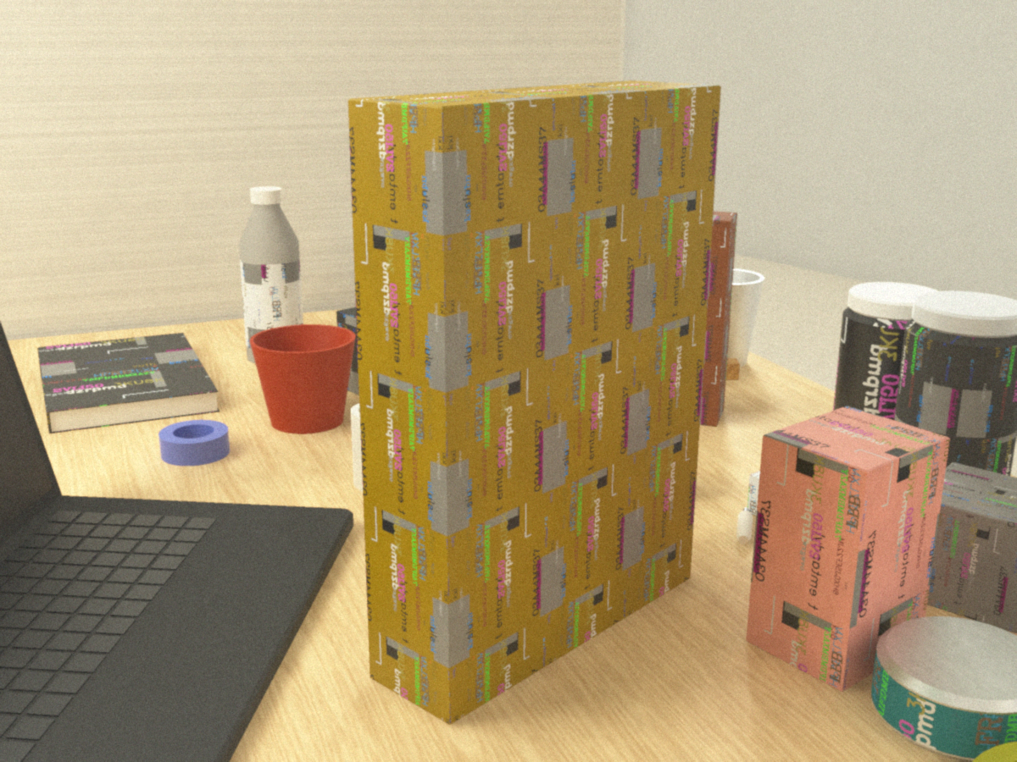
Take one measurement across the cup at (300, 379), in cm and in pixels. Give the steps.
Actual size ~ 7.3 cm
Endpoints: (259, 379), (348, 379)
Size in pixels = 348 - 259 = 89 px
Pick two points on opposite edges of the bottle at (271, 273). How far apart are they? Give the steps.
Actual size ~ 5.7 cm
Endpoints: (241, 275), (300, 272)
Size in pixels = sqrt((300 - 241)**2 + (275 - 272)**2) = 59 px
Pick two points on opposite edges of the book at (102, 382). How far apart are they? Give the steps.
Actual size ~ 14.0 cm
Endpoints: (43, 390), (204, 369)
Size in pixels = sqrt((204 - 43)**2 + (390 - 369)**2) = 162 px
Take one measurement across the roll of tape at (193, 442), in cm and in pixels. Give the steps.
Actual size ~ 5.3 cm
Endpoints: (159, 446), (228, 439)
Size in pixels = sqrt((228 - 159)**2 + (446 - 439)**2) = 69 px
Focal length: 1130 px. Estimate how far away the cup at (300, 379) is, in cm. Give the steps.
Depth = focal length * actual size / size in pixels = 1130 * 7.3 / 89 = 92.7 cm
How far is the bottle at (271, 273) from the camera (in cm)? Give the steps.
Depth = focal length * actual size / size in pixels = 1130 * 5.7 / 59 = 109.2 cm
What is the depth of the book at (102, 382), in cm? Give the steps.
Depth = focal length * actual size / size in pixels = 1130 * 14.0 / 162 = 97.7 cm
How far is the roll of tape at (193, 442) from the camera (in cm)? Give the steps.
Depth = focal length * actual size / size in pixels = 1130 * 5.3 / 69 = 86.8 cm
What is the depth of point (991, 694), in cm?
53.0
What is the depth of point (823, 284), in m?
4.399
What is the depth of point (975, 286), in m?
4.087
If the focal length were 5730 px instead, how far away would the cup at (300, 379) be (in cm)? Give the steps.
Depth = focal length * actual size / size in pixels = 5730 * 7.3 / 89 = 470.0 cm
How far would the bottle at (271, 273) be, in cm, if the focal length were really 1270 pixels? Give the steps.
Depth = focal length * actual size / size in pixels = 1270 * 5.7 / 59 = 122.7 cm
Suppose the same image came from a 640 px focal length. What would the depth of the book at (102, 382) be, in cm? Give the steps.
Depth = focal length * actual size / size in pixels = 640 * 14.0 / 162 = 55.3 cm
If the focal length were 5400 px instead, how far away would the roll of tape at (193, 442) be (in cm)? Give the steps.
Depth = focal length * actual size / size in pixels = 5400 * 5.3 / 69 = 414.8 cm
